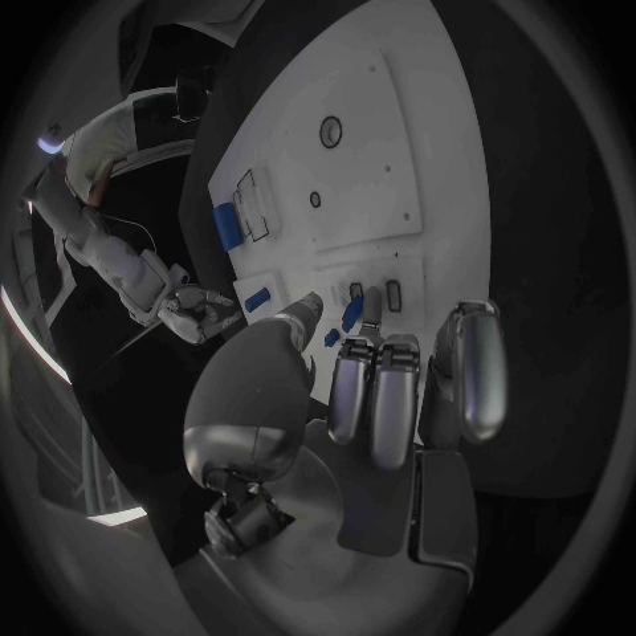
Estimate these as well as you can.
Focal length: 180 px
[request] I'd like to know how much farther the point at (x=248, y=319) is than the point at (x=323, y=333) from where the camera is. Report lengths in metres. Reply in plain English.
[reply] About 0.108 m further away.
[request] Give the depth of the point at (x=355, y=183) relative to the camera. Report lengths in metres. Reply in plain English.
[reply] Roughly 0.122 m.
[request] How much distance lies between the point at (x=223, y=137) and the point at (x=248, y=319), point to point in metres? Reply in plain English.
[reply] It comes to 0.272 m.
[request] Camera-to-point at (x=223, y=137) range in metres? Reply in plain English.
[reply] It's 0.203 m away.
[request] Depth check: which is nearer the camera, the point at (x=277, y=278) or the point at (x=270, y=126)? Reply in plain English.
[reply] The point at (x=270, y=126) is closer.
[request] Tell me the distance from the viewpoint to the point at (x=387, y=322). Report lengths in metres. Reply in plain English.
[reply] 0.158 m from the camera.
